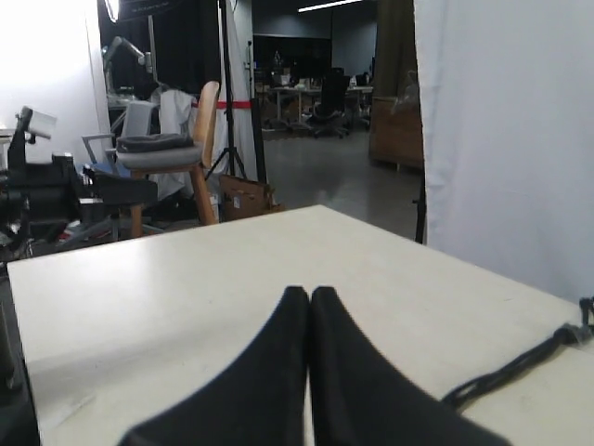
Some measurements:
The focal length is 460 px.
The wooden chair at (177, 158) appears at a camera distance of 2.01 metres.
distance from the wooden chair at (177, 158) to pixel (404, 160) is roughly 3.11 metres
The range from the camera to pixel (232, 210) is 3.18 metres.
